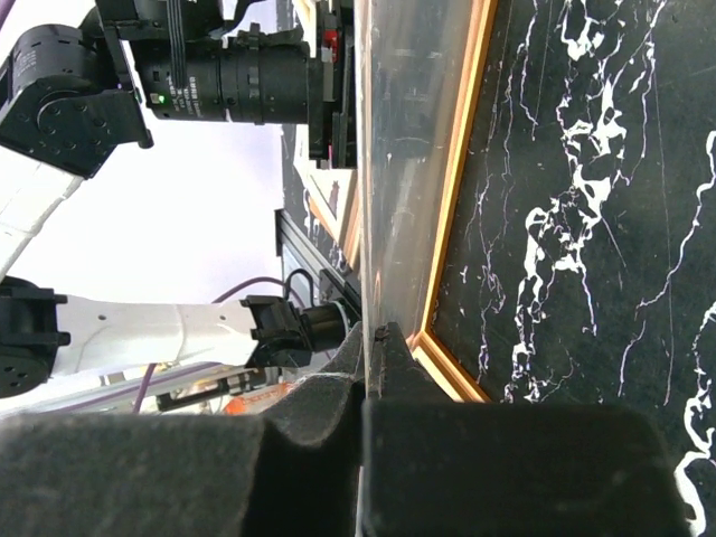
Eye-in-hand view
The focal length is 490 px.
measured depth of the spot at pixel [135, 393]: 811 mm.
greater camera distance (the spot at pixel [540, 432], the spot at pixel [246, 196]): The spot at pixel [246, 196].
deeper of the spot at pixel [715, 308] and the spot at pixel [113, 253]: The spot at pixel [113, 253].
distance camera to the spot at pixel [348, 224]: 604 mm.
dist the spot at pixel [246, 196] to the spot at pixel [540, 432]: 852 mm.
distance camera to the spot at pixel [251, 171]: 831 mm.
